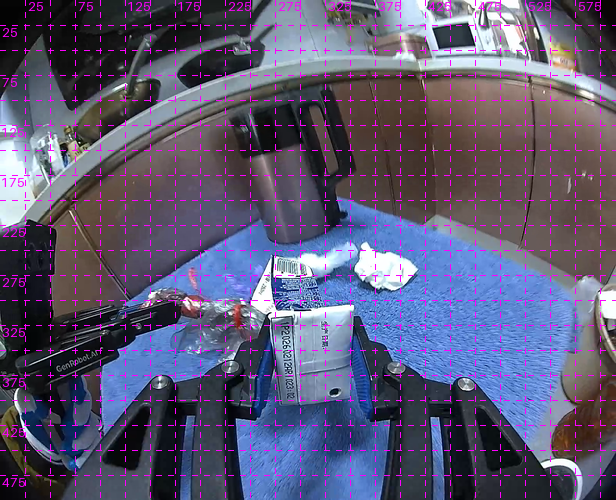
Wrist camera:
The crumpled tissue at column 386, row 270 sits 26.7 centimeters from the camera.
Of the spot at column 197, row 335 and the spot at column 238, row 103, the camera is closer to the spot at column 197, row 335.
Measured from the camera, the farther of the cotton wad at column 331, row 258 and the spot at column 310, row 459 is the cotton wad at column 331, row 258.
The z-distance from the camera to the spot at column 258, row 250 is 42.5 centimeters.
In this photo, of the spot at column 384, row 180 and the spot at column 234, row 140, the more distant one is the spot at column 384, row 180.
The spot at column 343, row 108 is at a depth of 56.2 centimeters.
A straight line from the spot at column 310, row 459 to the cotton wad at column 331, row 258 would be 22.7 centimeters long.
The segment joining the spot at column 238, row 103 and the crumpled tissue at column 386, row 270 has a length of 46.1 centimeters.
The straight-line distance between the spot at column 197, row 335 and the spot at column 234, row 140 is 44.0 centimeters.
